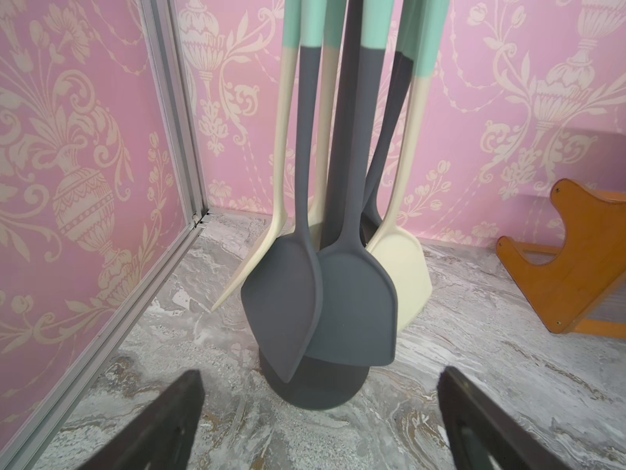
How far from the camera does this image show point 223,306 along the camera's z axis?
0.370 meters

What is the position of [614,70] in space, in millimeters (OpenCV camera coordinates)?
(429, -219, 356)

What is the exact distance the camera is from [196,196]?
54.1 cm

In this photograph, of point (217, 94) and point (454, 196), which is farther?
point (454, 196)

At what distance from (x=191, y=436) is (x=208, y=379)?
237mm

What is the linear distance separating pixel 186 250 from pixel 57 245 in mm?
168

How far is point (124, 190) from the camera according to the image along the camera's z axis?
384mm

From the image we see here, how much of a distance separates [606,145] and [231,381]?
64.8 cm

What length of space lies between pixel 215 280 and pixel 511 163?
1.728 feet

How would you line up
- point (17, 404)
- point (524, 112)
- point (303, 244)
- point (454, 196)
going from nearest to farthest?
point (303, 244) < point (17, 404) < point (524, 112) < point (454, 196)

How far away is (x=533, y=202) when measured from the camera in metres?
0.481

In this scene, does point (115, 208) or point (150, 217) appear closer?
point (115, 208)

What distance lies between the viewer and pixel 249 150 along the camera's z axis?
50.0 centimetres

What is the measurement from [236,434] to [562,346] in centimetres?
44.3

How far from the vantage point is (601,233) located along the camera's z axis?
0.321 metres

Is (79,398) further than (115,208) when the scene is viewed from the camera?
No

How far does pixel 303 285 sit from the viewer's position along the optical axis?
0.200 metres

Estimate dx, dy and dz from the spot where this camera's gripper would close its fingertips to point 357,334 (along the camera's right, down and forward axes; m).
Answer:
(0.033, 0.028, 0.122)

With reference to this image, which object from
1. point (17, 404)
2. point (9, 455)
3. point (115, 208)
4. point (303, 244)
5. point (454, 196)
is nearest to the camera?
point (303, 244)

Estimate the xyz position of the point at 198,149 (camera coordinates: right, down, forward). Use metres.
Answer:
(-0.218, -0.153, 0.512)

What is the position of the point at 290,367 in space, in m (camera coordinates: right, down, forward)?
(-0.017, 0.095, 0.204)

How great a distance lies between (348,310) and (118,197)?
14.05 inches

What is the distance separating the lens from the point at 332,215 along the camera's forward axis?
0.214m

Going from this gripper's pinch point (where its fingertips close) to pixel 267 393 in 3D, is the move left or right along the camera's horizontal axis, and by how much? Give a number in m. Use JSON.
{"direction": "left", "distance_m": 0.052}

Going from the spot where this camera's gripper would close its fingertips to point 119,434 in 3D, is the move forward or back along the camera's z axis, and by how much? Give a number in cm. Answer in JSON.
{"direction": "back", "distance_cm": 2.8}

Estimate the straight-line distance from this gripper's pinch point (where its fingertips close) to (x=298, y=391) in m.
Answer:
0.227

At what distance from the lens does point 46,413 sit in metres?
0.285
